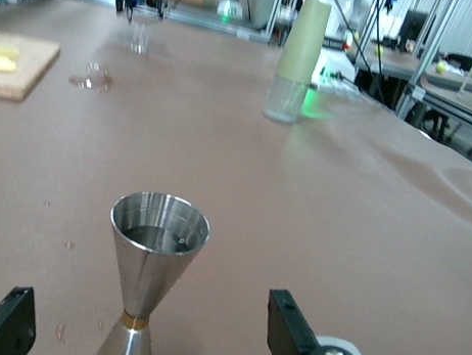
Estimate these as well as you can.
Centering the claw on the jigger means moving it zero centimetres to the right and two centimetres up.
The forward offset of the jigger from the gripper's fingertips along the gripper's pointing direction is four centimetres.
